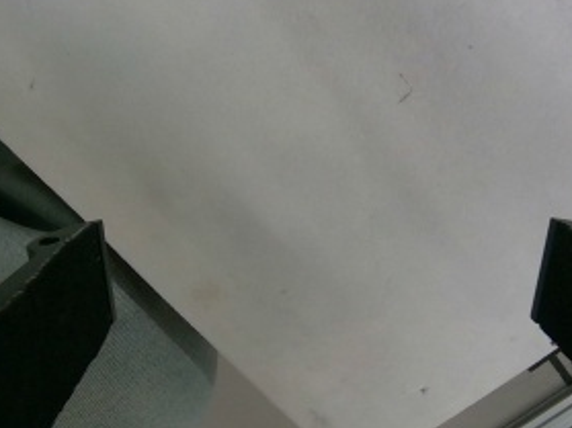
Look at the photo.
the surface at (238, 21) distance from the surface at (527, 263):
124 millimetres
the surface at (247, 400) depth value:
216 millimetres
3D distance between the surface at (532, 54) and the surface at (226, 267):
117 millimetres
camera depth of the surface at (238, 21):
131 millimetres
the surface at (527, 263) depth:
154 millimetres
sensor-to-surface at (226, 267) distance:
148 millimetres
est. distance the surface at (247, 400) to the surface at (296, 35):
168 millimetres
